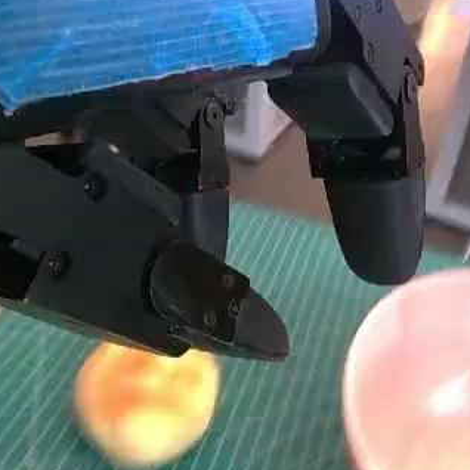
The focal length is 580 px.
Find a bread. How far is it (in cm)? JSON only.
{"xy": [145, 407], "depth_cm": 30.5}
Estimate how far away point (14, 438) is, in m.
0.320
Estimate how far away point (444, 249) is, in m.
1.597
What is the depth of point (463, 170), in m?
1.582
